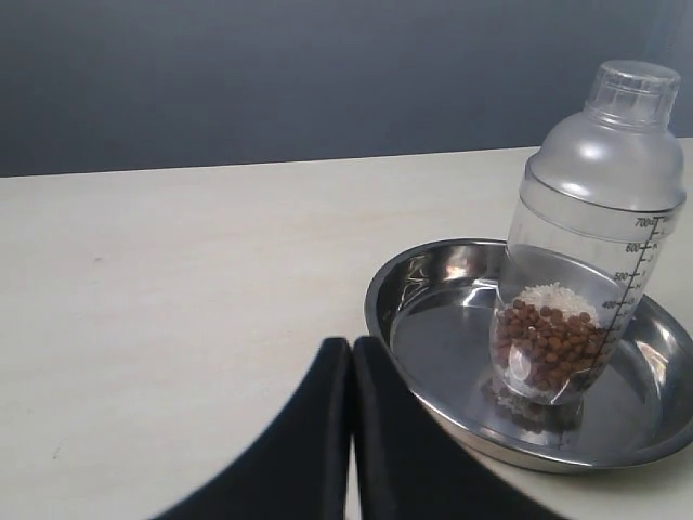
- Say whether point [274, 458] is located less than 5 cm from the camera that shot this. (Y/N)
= N
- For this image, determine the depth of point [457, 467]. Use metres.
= 0.067
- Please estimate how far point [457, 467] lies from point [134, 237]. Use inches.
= 19.1
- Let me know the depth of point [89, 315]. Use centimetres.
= 40.2
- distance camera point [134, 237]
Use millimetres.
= 503
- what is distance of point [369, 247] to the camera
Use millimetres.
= 525
